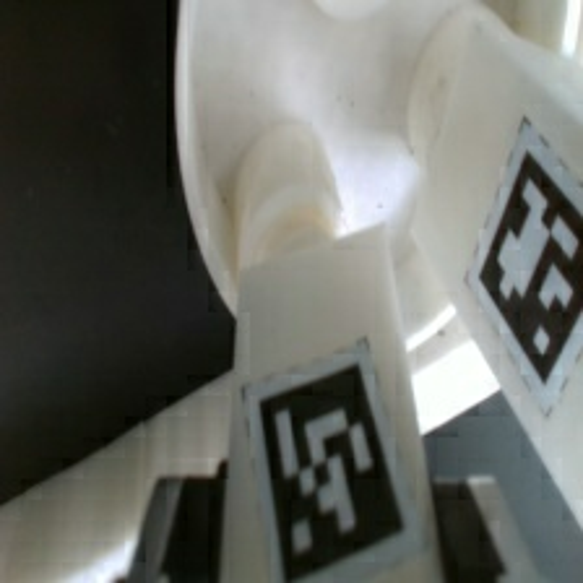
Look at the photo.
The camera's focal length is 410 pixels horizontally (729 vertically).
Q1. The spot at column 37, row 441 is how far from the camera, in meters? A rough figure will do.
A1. about 0.16 meters

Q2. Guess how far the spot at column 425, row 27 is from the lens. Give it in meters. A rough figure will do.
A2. about 0.12 meters

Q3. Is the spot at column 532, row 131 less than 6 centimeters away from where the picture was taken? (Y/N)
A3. N

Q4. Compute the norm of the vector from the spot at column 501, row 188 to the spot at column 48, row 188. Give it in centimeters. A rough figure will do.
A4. about 13 centimeters

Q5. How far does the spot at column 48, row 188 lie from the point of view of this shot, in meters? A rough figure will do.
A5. about 0.13 meters

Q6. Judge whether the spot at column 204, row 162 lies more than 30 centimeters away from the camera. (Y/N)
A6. N

